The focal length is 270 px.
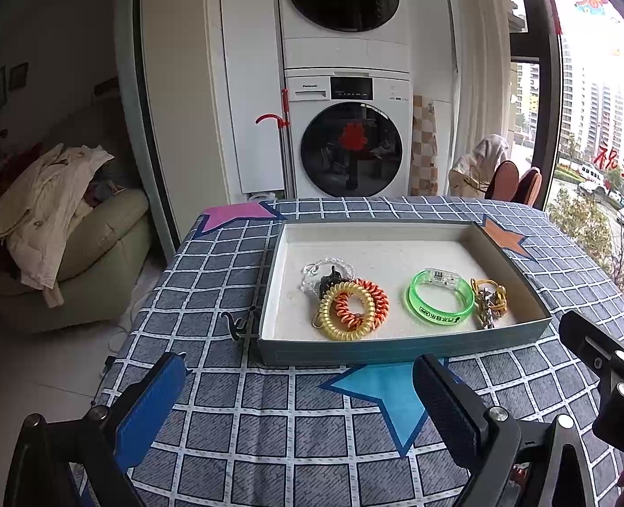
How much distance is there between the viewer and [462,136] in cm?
111.2

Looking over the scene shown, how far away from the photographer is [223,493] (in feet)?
0.41

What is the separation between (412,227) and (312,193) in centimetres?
103.6

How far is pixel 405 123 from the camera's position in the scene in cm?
119.6

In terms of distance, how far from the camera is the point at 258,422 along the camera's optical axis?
0.18m

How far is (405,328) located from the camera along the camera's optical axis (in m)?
0.25

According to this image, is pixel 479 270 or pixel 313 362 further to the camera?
pixel 479 270

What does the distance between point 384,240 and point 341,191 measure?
102.0cm

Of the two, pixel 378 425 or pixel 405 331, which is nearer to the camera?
pixel 378 425

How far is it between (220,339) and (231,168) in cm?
103.7

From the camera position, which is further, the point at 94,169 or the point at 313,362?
the point at 94,169

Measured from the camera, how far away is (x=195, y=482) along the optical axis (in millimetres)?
130

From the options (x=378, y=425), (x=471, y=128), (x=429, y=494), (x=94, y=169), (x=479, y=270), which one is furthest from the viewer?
(x=471, y=128)

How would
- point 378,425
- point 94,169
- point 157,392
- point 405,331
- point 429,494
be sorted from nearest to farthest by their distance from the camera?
point 157,392 → point 429,494 → point 378,425 → point 405,331 → point 94,169

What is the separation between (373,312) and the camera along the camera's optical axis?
239mm

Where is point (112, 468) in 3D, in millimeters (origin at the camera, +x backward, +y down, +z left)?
(-36, 49, 46)

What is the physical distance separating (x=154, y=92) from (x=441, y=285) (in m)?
1.09

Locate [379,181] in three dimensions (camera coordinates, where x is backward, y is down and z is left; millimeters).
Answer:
(-1343, -369, -347)

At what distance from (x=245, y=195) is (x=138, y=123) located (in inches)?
26.43

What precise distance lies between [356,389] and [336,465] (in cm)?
6.7

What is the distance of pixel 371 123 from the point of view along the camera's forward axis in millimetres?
1185

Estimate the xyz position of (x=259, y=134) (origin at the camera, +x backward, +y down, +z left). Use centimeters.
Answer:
(-120.7, -57.1, 24.1)

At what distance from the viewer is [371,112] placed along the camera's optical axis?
1158 millimetres
